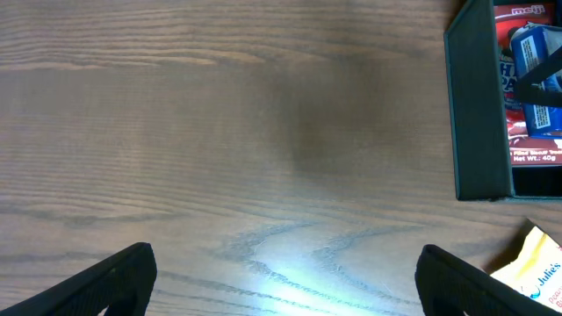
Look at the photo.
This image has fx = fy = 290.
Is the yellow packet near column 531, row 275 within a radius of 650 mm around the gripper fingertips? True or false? true
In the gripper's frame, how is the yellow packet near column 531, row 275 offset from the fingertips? 218 mm to the right, then 128 mm down, then 107 mm forward
